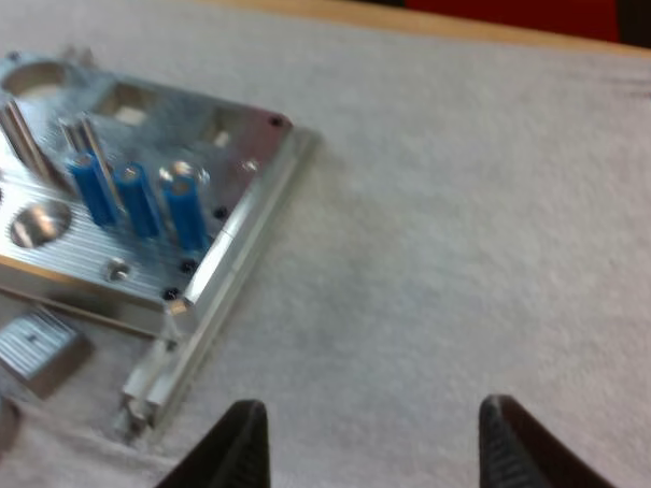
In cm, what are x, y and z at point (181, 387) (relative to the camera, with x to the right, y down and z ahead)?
(-8.7, 8.7, 39.7)

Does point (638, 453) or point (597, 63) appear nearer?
point (638, 453)

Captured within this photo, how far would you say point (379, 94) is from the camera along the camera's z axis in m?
0.58

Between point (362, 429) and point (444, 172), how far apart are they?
22.6cm

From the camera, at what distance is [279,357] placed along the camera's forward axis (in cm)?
41.4

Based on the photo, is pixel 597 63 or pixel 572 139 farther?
pixel 597 63

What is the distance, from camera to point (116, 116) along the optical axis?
0.49 m

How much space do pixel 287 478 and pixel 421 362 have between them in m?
0.11

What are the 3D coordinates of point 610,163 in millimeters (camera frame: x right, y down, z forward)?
(227, -64, 522)

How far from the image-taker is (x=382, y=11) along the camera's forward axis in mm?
660

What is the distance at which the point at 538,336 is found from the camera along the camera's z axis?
422 millimetres

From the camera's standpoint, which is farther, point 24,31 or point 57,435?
point 24,31

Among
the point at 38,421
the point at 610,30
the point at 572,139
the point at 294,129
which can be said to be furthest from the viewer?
the point at 610,30

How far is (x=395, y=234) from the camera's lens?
18.85 inches

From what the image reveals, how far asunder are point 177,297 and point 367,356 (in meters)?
0.12

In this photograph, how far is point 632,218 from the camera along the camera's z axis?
1.591 feet

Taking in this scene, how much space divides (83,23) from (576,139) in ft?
1.52

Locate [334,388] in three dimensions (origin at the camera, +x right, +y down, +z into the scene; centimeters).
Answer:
(0.5, 8.9, 40.0)

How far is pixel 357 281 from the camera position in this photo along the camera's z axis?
1.483ft

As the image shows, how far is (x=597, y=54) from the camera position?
61.1cm

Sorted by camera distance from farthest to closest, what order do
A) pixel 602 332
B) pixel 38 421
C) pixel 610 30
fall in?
pixel 610 30 → pixel 602 332 → pixel 38 421

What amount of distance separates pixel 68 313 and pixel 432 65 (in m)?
0.38

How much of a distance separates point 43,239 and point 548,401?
32.3 centimetres
